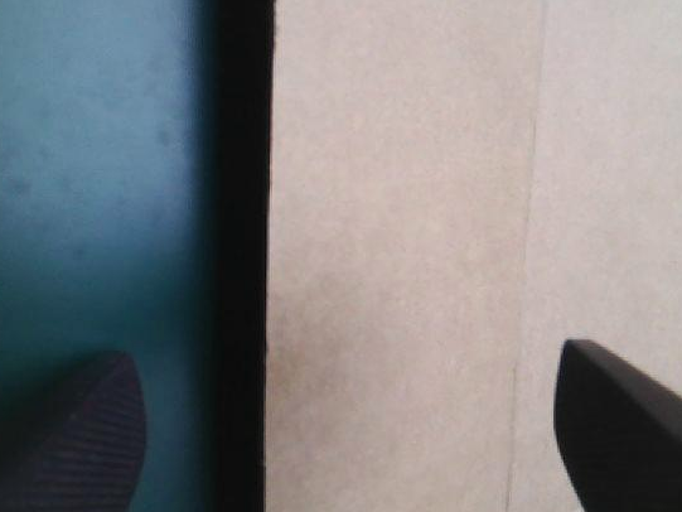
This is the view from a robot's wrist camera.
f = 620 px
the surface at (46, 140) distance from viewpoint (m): 0.112
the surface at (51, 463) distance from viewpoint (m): 0.088
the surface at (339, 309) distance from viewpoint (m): 0.153
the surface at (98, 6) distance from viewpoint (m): 0.112
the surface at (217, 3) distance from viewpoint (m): 0.126
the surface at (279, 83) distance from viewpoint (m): 0.133
